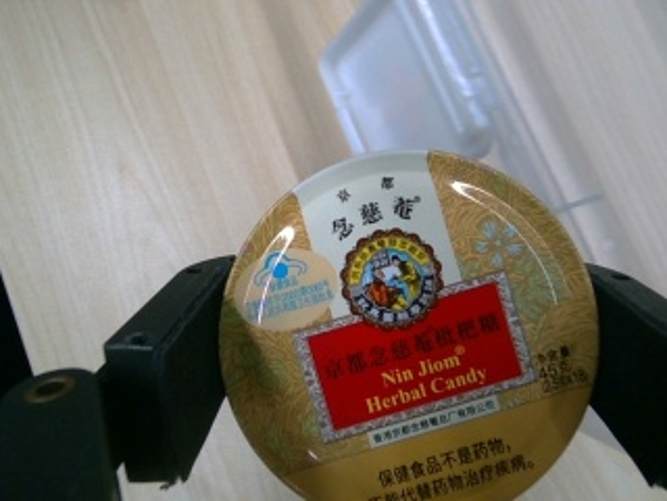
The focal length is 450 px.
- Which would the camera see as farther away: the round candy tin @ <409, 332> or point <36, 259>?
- point <36, 259>
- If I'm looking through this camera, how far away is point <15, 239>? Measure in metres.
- 0.223 metres
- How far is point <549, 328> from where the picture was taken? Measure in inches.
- 3.0 inches
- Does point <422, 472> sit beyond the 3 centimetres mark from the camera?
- yes
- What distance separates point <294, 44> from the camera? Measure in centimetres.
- 23.7 centimetres
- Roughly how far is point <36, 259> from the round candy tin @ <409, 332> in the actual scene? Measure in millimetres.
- 211 millimetres
